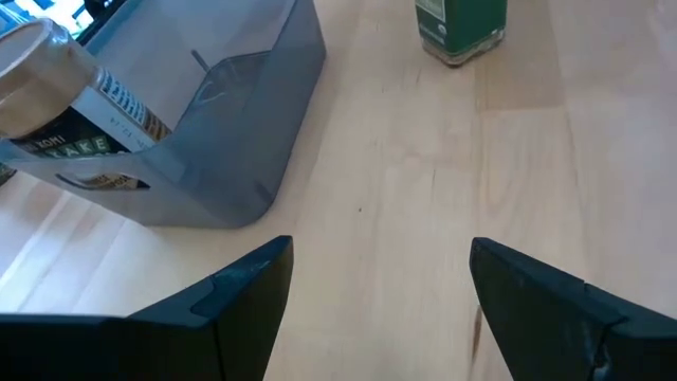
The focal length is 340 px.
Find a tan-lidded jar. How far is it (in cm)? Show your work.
Position in the image: (74, 115)
Edges: (24, 148), (100, 67)
Size in the image = √((100 - 24)² + (148 - 67)²) = 111 px
Real size ≈ 5.4 cm
Distance = focal length · real size / size in the image = 340 · 5.4 / 111 = 16.5 cm
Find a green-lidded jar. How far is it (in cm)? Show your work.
Position in the image: (461, 24)
Edges: (420, 33), (504, 33)
Size in the image = 504 - 420 = 84 px
Real size ≈ 5.5 cm
Distance = focal length · real size / size in the image = 340 · 5.5 / 84 = 22.3 cm
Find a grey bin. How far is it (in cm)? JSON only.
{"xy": [217, 59], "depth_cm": 32.0}
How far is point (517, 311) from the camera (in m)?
0.078
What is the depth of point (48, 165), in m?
0.169
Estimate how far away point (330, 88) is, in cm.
25.7
